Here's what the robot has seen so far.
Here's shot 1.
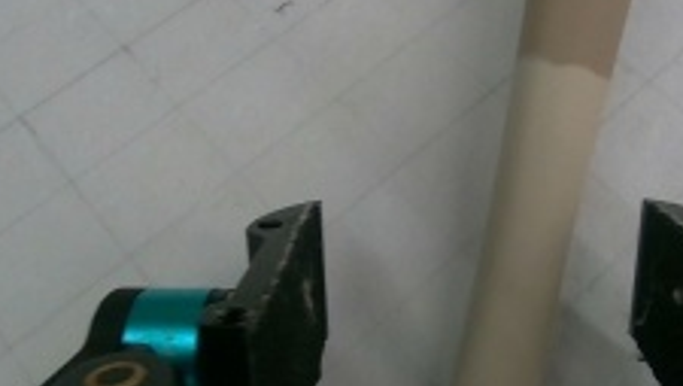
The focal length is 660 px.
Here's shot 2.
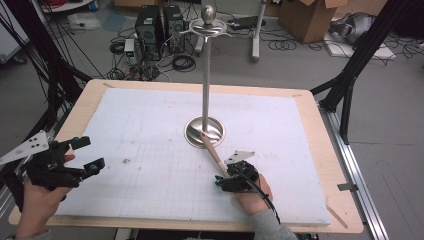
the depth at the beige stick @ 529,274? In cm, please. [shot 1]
10.1
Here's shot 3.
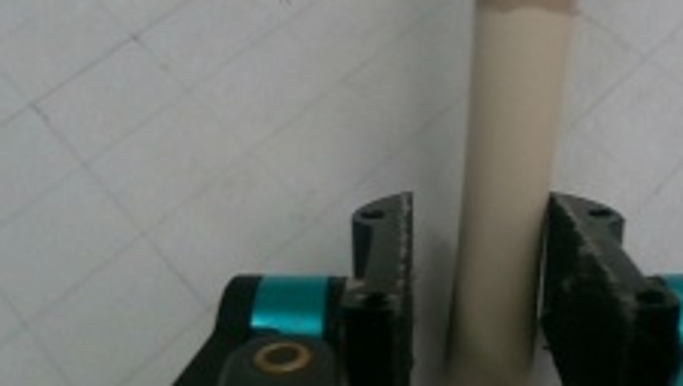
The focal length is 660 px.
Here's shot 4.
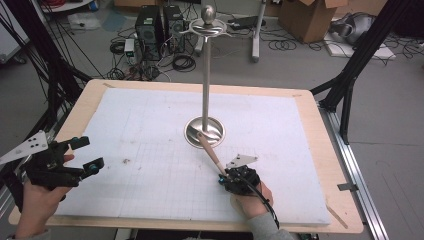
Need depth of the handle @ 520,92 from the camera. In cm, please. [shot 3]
8.6
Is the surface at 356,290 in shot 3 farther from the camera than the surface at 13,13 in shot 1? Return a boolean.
False
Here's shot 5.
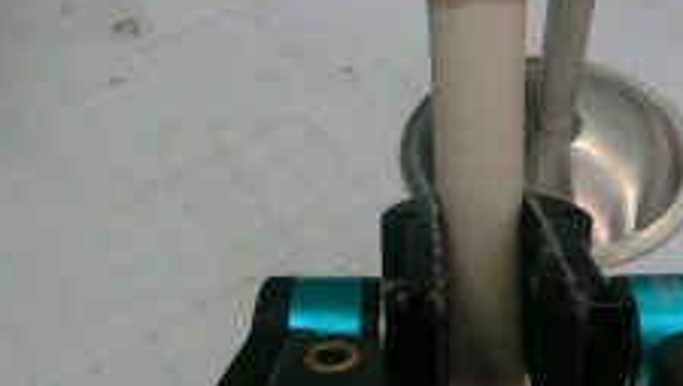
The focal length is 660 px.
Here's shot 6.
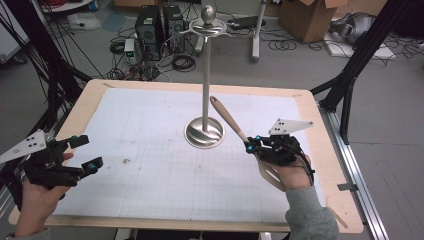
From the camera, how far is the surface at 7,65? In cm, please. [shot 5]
43.2
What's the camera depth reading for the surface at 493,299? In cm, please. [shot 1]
10.2
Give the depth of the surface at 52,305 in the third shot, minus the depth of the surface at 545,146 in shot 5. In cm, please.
-20.1
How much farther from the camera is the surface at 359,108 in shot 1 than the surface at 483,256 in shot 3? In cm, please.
3.8
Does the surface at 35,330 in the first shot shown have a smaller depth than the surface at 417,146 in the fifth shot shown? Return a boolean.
True
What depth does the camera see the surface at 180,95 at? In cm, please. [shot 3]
13.4
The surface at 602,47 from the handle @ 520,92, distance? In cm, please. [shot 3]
5.5
